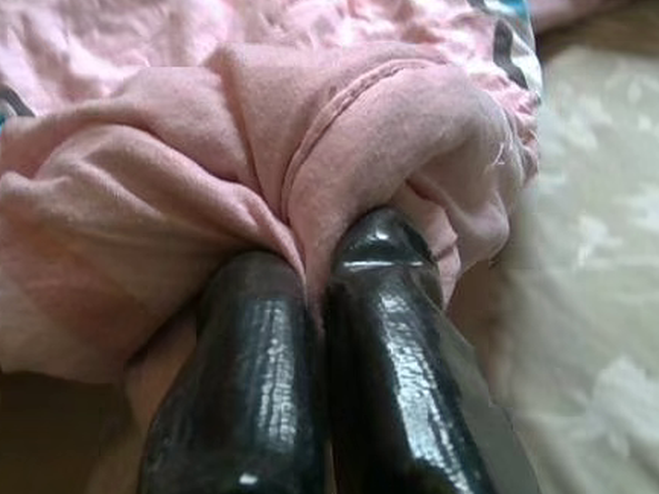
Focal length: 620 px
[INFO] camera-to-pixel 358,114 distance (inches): 3.8
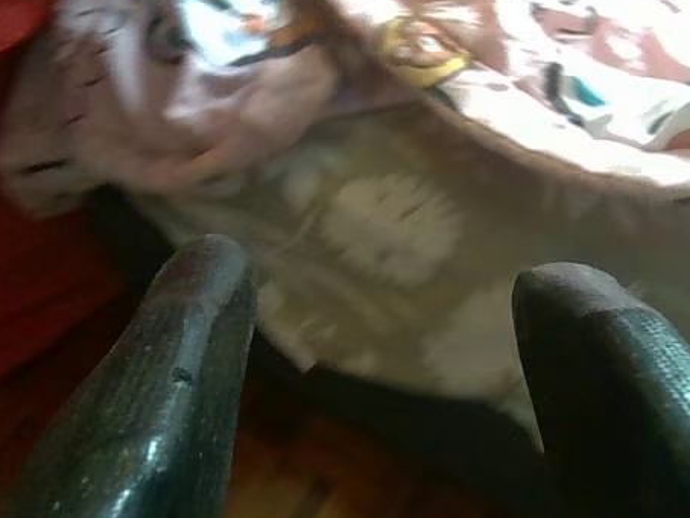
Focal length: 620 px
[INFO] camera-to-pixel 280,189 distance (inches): 19.7
